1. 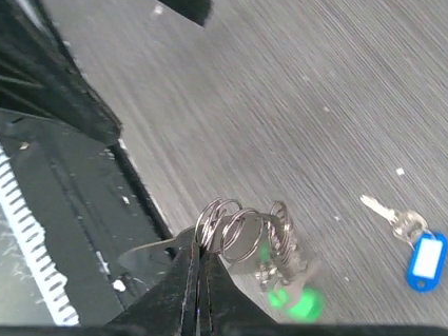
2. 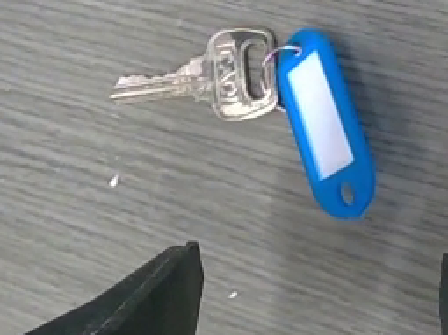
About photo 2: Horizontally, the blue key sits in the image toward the right.
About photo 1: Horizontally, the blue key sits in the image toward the right.
